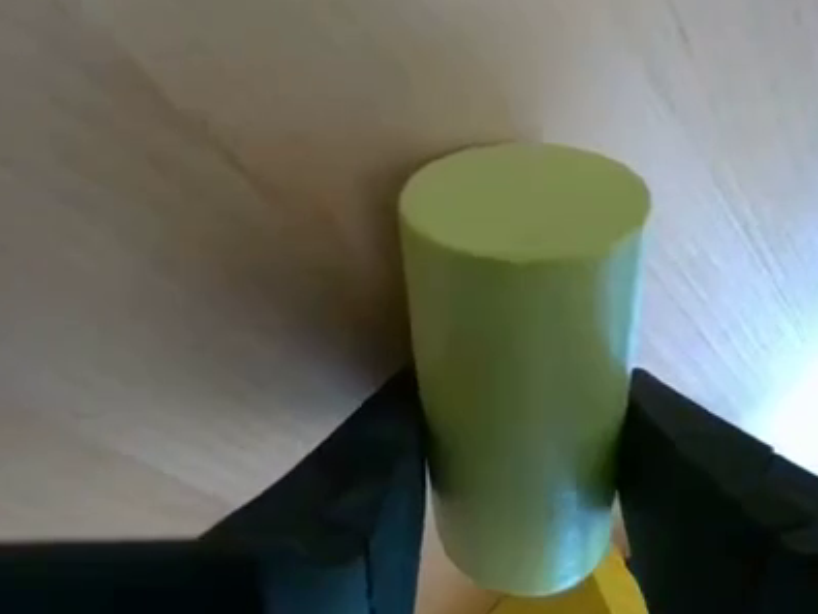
Prompt: Width across the light-green cylinder block, please.
Response: 28 mm

Prompt: How long is it, the light-green cylinder block?
A. 303 mm B. 141 mm C. 66 mm D. 31 mm
Response: C

Prompt: Work out how far the light-green cylinder block is from the camera's viewpoint.
A. 46 mm B. 76 mm
Response: B

